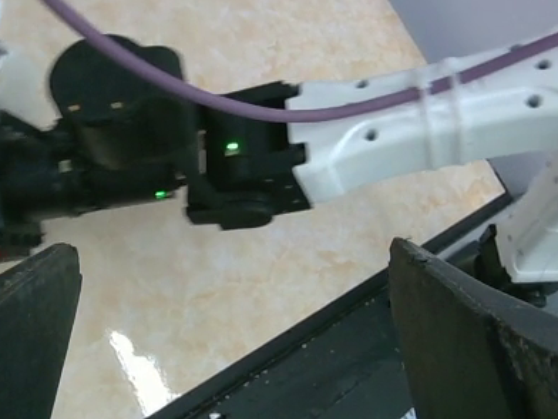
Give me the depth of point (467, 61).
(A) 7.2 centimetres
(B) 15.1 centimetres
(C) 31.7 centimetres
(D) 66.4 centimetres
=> C
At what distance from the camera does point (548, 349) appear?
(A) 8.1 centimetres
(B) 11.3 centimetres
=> A
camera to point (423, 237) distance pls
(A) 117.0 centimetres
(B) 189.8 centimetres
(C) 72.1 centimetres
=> C
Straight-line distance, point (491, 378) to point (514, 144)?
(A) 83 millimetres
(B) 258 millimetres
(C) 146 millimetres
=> B
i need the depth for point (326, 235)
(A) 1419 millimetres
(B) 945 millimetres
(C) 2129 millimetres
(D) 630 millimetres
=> D
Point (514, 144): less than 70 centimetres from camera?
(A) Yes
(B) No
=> A
